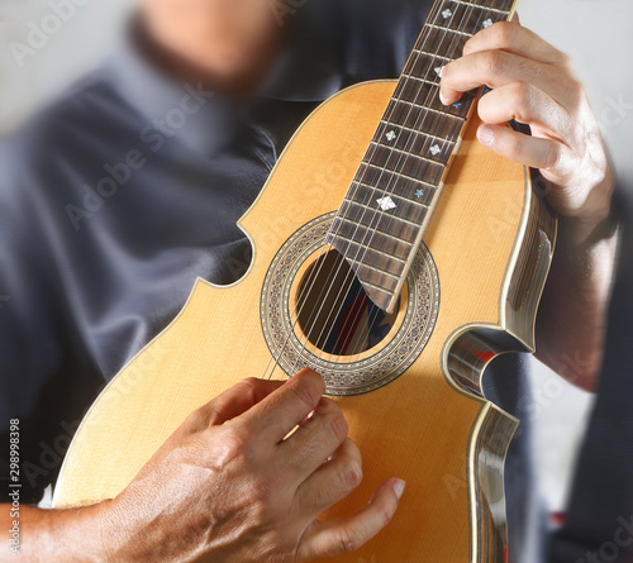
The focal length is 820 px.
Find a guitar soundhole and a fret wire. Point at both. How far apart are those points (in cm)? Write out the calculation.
Guitar soundhole: pixel (318, 313), depth ≈ 55.6 cm
Fret wire: pixel (375, 228), depth ≈ 54.4 cm
Gap across the image ≈ 6.8 cm
Depth gap = 55.6 − 54.4 = 1.2 cm
Straight-line distance = √(gap across the image² + depth gap²) = √(6.8² + 1.2²) = 6.9 cm
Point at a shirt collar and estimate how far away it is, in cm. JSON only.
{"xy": [222, 113], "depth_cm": 70.6}
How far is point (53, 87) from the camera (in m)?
0.709
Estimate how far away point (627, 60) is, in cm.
55.0
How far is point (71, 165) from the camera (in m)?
0.718
